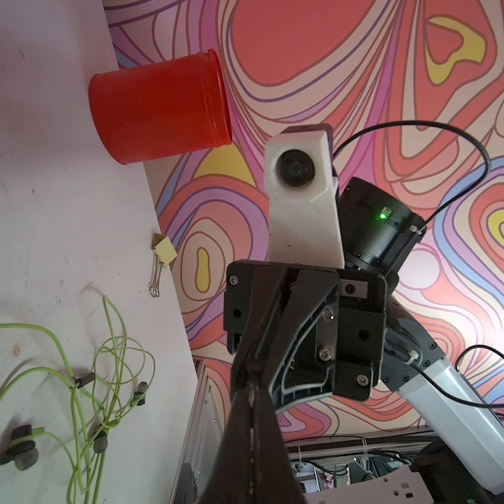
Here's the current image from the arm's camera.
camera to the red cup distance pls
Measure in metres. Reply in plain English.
Somewhere near 0.332 m.
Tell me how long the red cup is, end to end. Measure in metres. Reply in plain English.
around 0.157 m
